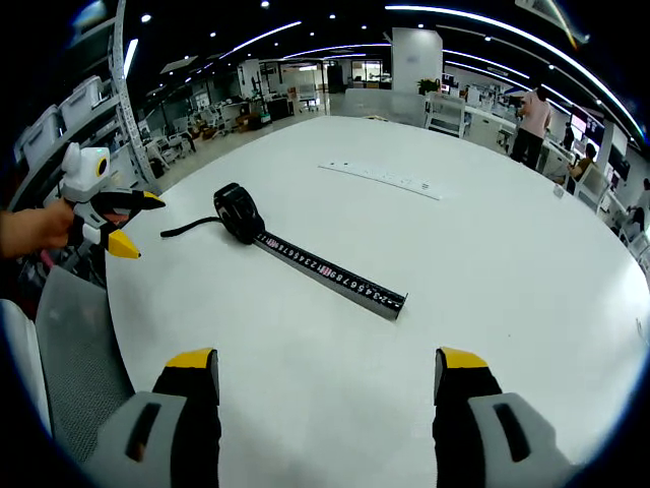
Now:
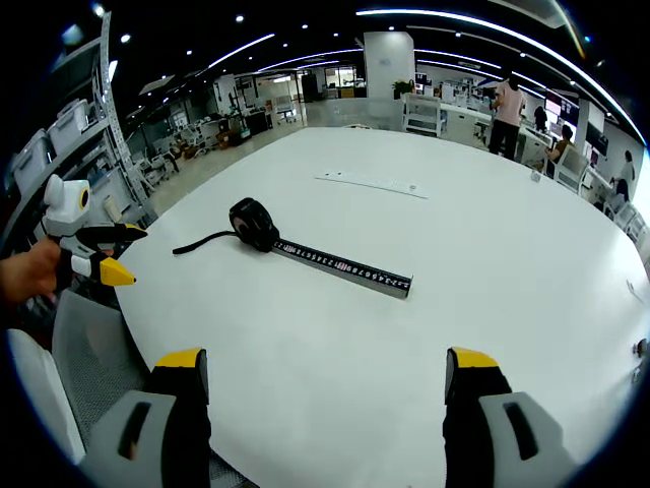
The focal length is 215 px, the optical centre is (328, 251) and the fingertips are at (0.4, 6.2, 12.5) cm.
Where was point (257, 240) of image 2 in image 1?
[238, 230]
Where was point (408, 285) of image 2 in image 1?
[400, 304]
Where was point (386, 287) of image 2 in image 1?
[374, 303]
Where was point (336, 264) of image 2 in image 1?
[319, 268]
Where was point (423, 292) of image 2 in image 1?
[417, 313]
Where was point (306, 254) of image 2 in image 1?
[288, 252]
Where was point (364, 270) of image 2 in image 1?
[349, 279]
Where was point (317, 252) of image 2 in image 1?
[300, 251]
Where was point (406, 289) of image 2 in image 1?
[397, 309]
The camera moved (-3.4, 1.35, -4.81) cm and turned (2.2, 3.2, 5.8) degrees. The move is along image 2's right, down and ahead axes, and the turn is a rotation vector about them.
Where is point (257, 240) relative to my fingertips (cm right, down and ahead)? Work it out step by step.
Same point in image 1: (238, 230)
Lens distortion: small
Corrected for the turn = (238, 230) rotated by (-2.2, -3.2, -5.8) degrees = (222, 248)
Shift in x = 222 - 257 = -35 px
Pixels from centre = 222 - 328 = -106 px
Depth = (focal length * move right - pixels from centre * move ahead) / shift = (215 * (-3.4) - (-106) * (-4.81)) / (-35) = (-731 - 509.86) / (-35) = -1240.86 / (-35) = 35.5 cm
Right of the camera ≈ -12.2 cm
Down from the camera ≈ -1.8 cm
Offset = (right, down, depth) - fingertips = (-12.2, -1.8, 35.5) - (0.4, 6.2, 12.5) = (-12.6, -8.0, 23.0) cm
Would closing now pinch that exact spot? no
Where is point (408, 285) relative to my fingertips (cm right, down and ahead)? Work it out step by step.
Same point in image 1: (400, 304)
Lens distortion: small
Corrected for the turn = (400, 304) rotated by (-2.2, -3.2, -5.8) degrees = (393, 305)
Shift in y = 305 - 285 = 20 px
Pixels from centre = 305 - 251 = 54 px
Depth = (focal length * move down - pixels from centre * move ahead) / shift = (215 * 1.35 - 54 * (-4.81)) / 20 = (290.25 - (-259.74)) / 20 = 549.99 / 20 = 27.5 cm
Right of the camera ≈ 10.8 cm
Down from the camera ≈ 4.6 cm
Offset = (right, down, depth) - fingertips = (10.8, 4.6, 27.5) - (0.4, 6.2, 12.5) = (10.4, -1.6, 15.0) cm
Would closing now pinch that exact spot? no
